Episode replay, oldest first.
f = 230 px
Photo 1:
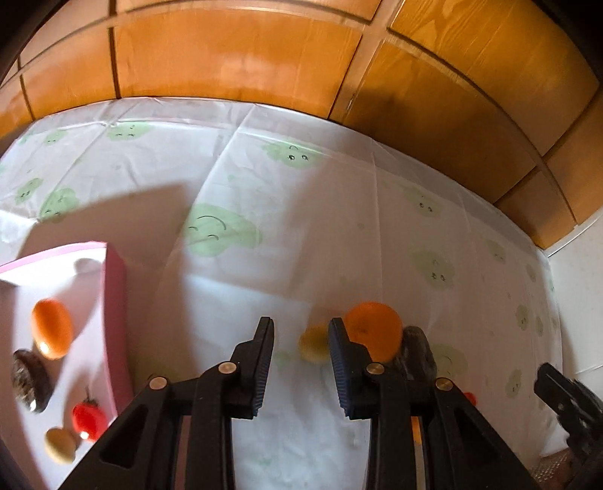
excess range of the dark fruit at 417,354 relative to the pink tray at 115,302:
2.4 cm
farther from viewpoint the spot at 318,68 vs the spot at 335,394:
the spot at 318,68
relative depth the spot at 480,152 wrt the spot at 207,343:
13.6 cm
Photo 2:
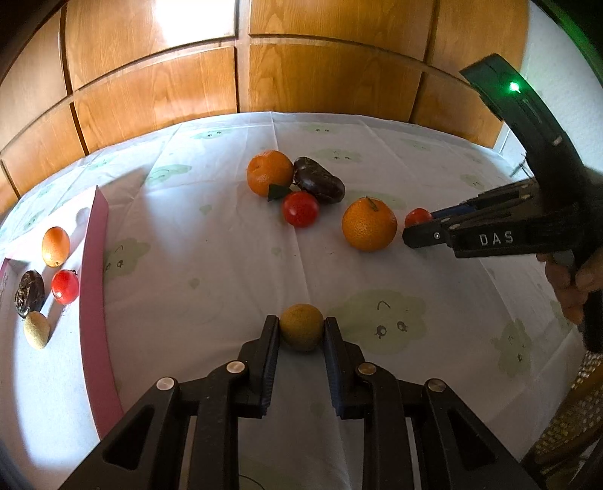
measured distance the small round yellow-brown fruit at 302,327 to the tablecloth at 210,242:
9.6 cm
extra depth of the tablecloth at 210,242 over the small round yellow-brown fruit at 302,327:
5.2 cm
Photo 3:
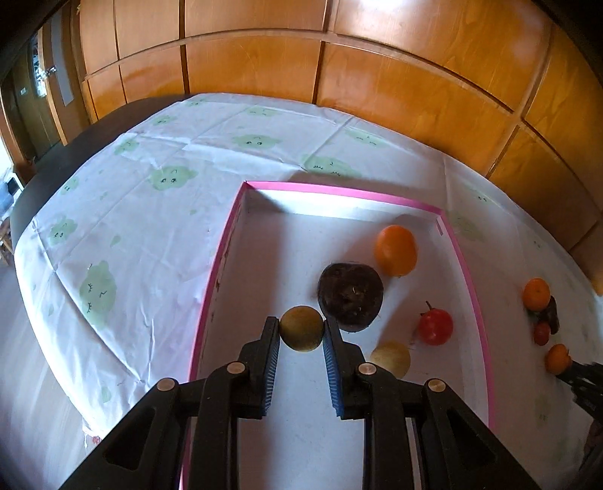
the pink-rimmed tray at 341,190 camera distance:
18.7 cm
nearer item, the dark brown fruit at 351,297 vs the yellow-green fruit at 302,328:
the yellow-green fruit
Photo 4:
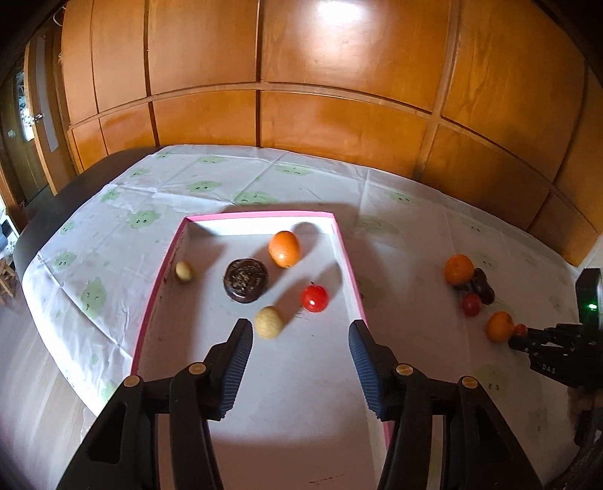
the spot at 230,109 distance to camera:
45.4 cm
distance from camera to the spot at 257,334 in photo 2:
12.1 cm
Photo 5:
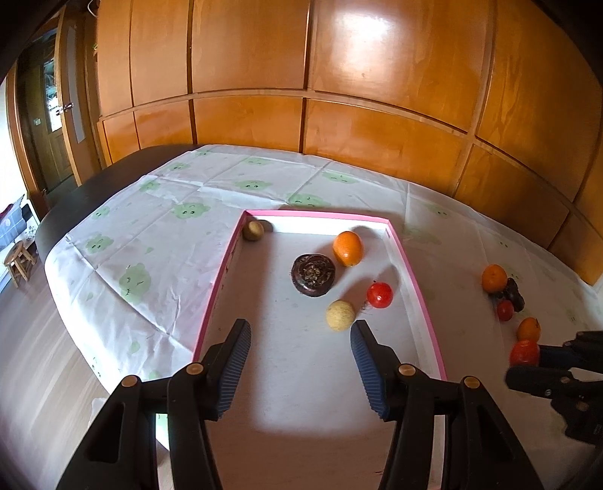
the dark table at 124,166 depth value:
50.6 cm
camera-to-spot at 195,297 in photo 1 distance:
13.9 cm
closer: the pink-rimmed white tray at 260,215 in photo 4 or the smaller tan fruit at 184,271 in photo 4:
the smaller tan fruit
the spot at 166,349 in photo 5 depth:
17.1 cm
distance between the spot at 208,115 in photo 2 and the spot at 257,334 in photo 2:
42.9 cm
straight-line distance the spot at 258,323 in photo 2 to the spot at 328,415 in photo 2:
6.3 cm
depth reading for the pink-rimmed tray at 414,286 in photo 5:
20.4 cm
